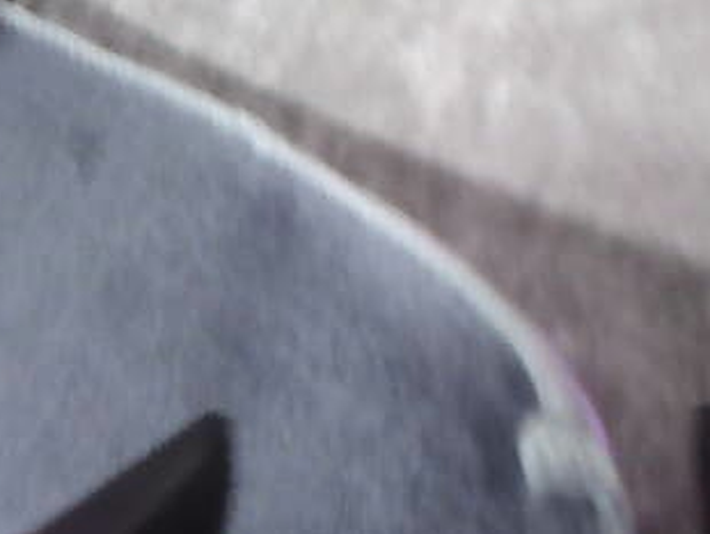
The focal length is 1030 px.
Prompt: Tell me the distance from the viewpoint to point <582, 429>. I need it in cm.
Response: roughly 14 cm

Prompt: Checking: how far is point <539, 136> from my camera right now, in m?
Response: roughly 0.16 m

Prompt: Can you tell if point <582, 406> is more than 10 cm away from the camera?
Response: yes

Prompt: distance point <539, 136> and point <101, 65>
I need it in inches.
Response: roughly 5 in

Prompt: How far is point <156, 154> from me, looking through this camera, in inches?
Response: roughly 9 in

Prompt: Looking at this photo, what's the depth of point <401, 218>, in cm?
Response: roughly 17 cm

